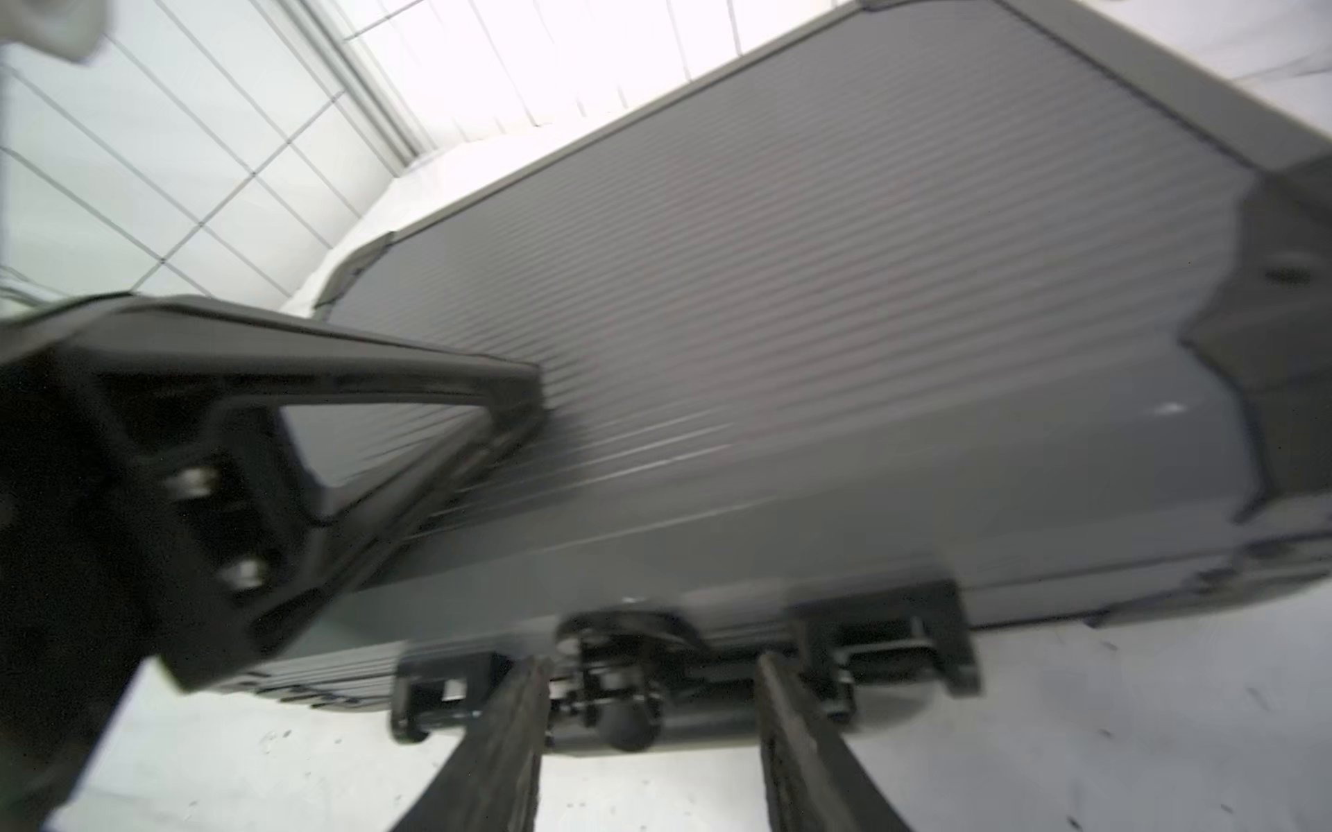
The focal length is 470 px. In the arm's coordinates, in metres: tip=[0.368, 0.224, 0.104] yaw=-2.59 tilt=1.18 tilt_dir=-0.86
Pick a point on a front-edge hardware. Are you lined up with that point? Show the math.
Front-edge hardware: at (626, 692)
Going straight down, the gripper lands at: (707, 711)
Error right in the image ≈ -0.013 m
Error up in the image ≈ 0.001 m
Image right, in the arm's axes = (cos(yaw), sin(yaw)) = (cos(-2.59), sin(-2.59)) = (-0.852, -0.524)
Image up, in the arm's axes = (-sin(yaw), cos(yaw)) = (0.524, -0.852)
Move = error right · image right + error up · image up = -0.013 · (-0.852, -0.524) + 0.001 · (0.524, -0.852) = (0.012, 0.006) m
Goal = tip + move = (0.368, 0.224) + (0.012, 0.006) = (0.380, 0.230) m
Distance to move = √(0.012² + 0.006²) = 0.013 m
Lined up (within 0.02 m)? 0.013 < 0.02, so yes
